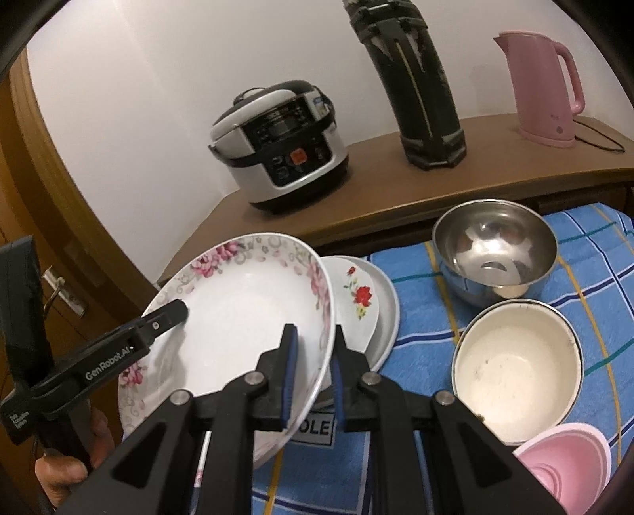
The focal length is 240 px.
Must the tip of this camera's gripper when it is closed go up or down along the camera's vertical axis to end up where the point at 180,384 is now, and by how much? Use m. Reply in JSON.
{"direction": "down", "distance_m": 0.044}

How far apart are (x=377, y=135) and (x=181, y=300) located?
24.19 inches

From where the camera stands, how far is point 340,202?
1.149 feet

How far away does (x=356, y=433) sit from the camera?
16.0 cm

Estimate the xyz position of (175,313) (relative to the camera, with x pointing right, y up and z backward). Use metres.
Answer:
(-0.105, -0.033, -0.167)

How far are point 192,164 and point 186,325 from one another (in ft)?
2.080

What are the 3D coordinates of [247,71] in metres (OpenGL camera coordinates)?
(-0.167, 0.536, -0.473)

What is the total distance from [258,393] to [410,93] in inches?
13.98

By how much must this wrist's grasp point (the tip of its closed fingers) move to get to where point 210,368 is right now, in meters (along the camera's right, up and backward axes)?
(-0.068, -0.030, -0.016)

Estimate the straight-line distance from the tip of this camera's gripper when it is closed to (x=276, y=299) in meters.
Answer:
0.041

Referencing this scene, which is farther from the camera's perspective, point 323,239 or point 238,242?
point 323,239

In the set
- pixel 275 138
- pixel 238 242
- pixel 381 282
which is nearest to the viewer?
pixel 238 242

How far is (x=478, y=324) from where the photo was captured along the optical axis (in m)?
0.139

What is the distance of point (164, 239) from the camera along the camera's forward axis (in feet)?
1.662

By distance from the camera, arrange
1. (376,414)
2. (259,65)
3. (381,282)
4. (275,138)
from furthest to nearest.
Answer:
(259,65) → (275,138) → (381,282) → (376,414)

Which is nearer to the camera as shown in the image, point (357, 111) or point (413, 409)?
point (413, 409)

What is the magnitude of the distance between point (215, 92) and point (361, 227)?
60.2 centimetres

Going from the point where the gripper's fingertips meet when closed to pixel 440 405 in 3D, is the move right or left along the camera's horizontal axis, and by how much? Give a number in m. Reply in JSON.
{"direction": "right", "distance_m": 0.041}

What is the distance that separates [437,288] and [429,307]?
27 millimetres

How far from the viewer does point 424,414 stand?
6.2 cm

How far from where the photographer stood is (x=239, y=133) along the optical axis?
0.994 ft

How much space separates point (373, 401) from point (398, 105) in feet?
1.242

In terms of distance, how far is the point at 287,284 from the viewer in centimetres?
15.8

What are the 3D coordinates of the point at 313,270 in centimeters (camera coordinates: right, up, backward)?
(0.2, 0.0, -13.7)

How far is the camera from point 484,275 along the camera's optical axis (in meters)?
0.189

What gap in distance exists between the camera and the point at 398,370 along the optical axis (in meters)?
0.185

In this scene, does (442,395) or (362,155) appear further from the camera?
(362,155)
